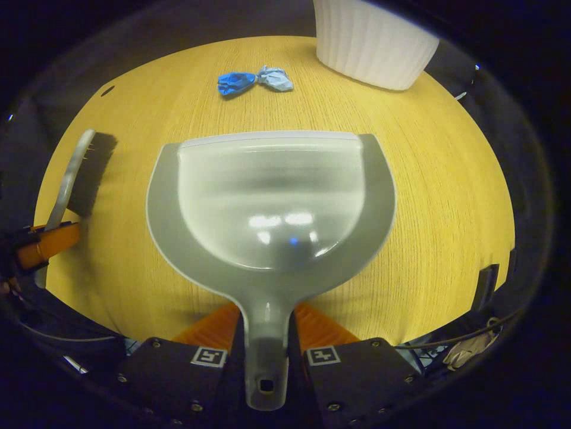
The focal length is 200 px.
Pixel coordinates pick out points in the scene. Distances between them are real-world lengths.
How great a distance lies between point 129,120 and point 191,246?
270 millimetres

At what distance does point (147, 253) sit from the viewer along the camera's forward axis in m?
0.148

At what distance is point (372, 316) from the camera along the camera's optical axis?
135 millimetres

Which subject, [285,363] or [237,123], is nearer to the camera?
[285,363]

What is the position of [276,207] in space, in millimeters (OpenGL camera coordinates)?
(-7, 6, -151)

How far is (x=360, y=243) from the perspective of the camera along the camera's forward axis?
0.441 feet

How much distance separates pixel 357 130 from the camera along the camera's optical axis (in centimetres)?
18.3

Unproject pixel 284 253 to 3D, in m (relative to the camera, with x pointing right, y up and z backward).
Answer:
(0.000, -0.034, -0.145)

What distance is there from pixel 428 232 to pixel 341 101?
199mm

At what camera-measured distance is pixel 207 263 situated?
0.132 m

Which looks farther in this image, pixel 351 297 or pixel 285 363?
pixel 351 297

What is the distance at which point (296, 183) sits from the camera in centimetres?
15.5

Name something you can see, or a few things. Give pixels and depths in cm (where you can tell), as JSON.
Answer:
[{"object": "white ribbed garbage bin", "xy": [373, 44]}, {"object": "broom", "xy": [84, 173]}, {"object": "grey dustpan", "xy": [272, 202], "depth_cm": 15.2}]

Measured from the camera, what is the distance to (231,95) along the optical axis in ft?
0.639

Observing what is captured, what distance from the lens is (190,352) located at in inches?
2.19

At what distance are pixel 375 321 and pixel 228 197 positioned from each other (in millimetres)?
182

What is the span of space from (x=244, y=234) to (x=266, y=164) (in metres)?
0.070
